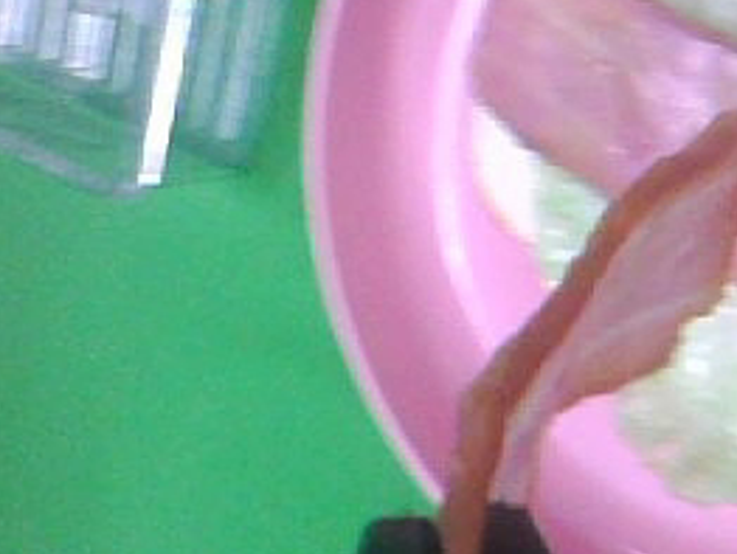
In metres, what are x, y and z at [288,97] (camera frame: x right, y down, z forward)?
(-0.022, -0.050, 0.388)

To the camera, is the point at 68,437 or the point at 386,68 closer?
the point at 386,68

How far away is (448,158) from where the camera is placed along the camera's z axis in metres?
0.345

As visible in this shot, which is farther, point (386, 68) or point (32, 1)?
point (32, 1)

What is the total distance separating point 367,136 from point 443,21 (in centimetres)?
3.4

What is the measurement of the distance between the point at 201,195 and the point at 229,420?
0.216 ft

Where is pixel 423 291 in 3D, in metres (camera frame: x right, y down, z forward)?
(0.014, 0.003, 0.347)

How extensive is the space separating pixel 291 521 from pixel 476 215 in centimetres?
11.3

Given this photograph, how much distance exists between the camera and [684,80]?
0.279m

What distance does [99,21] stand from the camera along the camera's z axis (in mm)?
428

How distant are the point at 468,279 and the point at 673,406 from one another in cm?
7.0

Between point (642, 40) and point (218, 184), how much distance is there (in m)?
0.160

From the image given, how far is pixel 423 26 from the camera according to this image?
0.343 m

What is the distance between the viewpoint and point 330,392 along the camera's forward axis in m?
0.386

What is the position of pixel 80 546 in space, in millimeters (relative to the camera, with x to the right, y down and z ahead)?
(-92, 86, 456)

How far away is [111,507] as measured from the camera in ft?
1.460

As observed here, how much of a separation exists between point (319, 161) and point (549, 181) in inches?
2.50

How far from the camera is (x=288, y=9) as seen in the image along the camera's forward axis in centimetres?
38.4

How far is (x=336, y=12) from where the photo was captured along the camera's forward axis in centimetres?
33.6

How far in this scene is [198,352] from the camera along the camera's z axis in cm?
41.7
